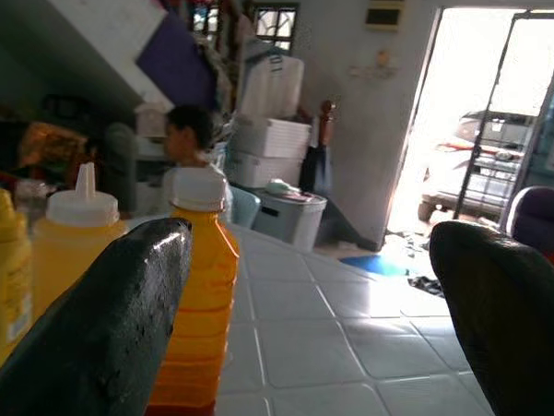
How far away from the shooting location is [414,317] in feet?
1.740

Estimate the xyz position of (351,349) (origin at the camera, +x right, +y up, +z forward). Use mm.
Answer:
(85, -161, 426)

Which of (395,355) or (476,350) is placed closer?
(476,350)

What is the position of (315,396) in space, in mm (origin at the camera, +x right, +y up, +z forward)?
(35, -171, 339)

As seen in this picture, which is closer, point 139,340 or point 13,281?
point 139,340

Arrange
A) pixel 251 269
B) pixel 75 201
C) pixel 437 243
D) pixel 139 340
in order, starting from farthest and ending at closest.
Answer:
pixel 251 269
pixel 75 201
pixel 437 243
pixel 139 340

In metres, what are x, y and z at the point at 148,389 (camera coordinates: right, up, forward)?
(-0.024, -0.034, 0.070)

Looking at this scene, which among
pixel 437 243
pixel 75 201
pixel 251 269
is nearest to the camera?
pixel 437 243

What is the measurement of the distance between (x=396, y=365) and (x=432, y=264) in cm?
36.1

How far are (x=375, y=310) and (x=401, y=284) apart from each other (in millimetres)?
127

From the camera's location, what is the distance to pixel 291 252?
2.278ft

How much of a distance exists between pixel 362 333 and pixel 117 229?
349 mm

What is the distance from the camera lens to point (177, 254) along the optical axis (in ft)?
0.288

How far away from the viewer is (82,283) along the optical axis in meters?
0.065

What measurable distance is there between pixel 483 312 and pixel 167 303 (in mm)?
66

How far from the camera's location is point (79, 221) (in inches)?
8.17

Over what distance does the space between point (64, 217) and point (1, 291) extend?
0.343 ft

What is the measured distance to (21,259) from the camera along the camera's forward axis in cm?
26.4

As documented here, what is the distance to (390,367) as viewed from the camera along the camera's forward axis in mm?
404

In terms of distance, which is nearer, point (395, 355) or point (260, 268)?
point (395, 355)

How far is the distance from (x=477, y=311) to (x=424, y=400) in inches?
13.49

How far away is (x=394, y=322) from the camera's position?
50.7 centimetres

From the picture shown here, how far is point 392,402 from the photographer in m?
0.349
